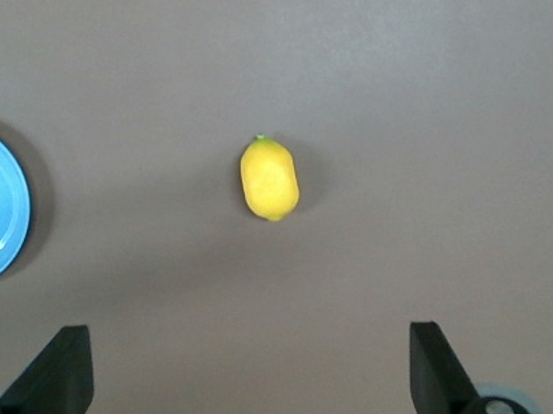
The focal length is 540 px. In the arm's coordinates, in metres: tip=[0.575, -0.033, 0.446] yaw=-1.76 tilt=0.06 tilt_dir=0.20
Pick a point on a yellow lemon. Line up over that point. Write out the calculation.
Yellow lemon: at (269, 179)
Spot straight below the gripper: (282, 167)
Offset right in the picture ≈ -0.013 m
Offset up in the picture ≈ -0.012 m
Picture right, in the arm's axes = (cos(yaw), sin(yaw)) = (cos(-1.76), sin(-1.76)) = (-0.188, -0.982)
Picture up, in the arm's axes = (-sin(yaw), cos(yaw)) = (0.982, -0.188)
Move = offset right × picture right + offset up × picture up = -0.013 × (-0.188, -0.982) + (-0.012) × (0.982, -0.188) = (-0.009, 0.015) m
New position = tip + move = (0.575, -0.033) + (-0.009, 0.015) = (0.566, -0.018) m
Distance to move = √((-0.009)² + 0.015²) = 0.017 m
Already lined up (within 0.02 m)? 0.017 < 0.02, so yes
